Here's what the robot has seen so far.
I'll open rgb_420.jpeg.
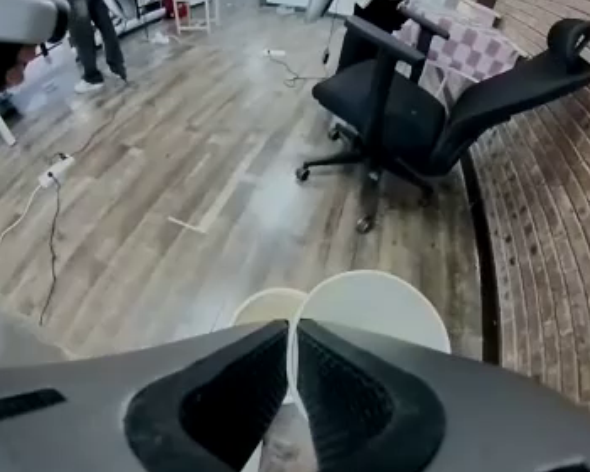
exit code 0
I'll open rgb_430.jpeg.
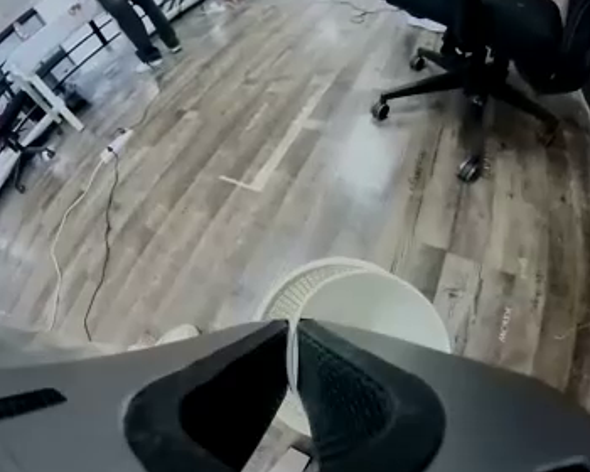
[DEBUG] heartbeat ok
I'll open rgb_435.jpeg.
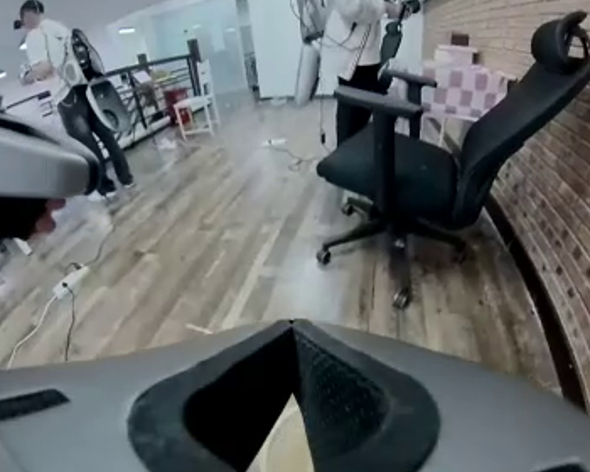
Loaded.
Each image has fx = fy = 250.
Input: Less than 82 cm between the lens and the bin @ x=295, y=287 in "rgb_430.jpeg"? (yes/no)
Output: Yes.
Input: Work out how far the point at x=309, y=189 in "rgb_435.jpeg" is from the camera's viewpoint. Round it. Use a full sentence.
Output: In camera coordinates, the point at x=309, y=189 in "rgb_435.jpeg" has a depth of 166 cm.
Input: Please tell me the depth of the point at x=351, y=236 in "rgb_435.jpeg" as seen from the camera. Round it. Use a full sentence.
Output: The z-distance from the camera to the point at x=351, y=236 in "rgb_435.jpeg" is 112 cm.
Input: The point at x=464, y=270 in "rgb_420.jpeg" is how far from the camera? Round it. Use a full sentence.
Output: Along the camera's viewing axis, the point at x=464, y=270 in "rgb_420.jpeg" is 102 cm out.
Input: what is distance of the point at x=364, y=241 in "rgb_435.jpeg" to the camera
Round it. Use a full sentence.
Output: The distance between the lens and the point at x=364, y=241 in "rgb_435.jpeg" is 124 cm.
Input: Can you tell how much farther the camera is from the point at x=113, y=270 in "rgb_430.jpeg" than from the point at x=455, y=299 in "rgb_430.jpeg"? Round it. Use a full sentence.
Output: How much farther the point at x=113, y=270 in "rgb_430.jpeg" is than the point at x=455, y=299 in "rgb_430.jpeg" from the camera: 28 cm.
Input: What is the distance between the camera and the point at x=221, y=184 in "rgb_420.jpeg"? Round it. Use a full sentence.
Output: Along the camera's viewing axis, the point at x=221, y=184 in "rgb_420.jpeg" is 115 cm out.
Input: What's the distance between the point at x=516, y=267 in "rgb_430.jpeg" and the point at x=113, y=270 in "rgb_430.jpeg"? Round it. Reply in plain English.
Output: Straight-line distance, the point at x=516, y=267 in "rgb_430.jpeg" to the point at x=113, y=270 in "rgb_430.jpeg": 129 cm.
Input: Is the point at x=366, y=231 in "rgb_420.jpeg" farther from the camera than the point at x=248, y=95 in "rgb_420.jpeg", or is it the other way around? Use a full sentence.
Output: Of the point at x=366, y=231 in "rgb_420.jpeg" and the point at x=248, y=95 in "rgb_420.jpeg", the one sitting further away is the point at x=248, y=95 in "rgb_420.jpeg".
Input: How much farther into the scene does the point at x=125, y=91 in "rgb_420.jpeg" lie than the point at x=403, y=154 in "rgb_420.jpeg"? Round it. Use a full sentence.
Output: Behind the point at x=403, y=154 in "rgb_420.jpeg", at a greater camera distance, sits the point at x=125, y=91 in "rgb_420.jpeg", by 67 cm.
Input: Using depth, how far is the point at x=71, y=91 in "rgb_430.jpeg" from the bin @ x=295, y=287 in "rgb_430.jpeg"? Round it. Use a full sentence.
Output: The Euclidean distance from the point at x=71, y=91 in "rgb_430.jpeg" to the bin @ x=295, y=287 in "rgb_430.jpeg" measures 275 cm.
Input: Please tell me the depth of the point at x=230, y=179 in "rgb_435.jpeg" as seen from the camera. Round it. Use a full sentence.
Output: Measured from the camera, the point at x=230, y=179 in "rgb_435.jpeg" is 189 cm away.
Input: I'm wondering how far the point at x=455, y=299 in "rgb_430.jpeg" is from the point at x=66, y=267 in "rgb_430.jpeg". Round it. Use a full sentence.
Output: Measured in 3D, the distance from the point at x=66, y=267 in "rgb_430.jpeg" to the point at x=455, y=299 in "rgb_430.jpeg" is 145 cm.
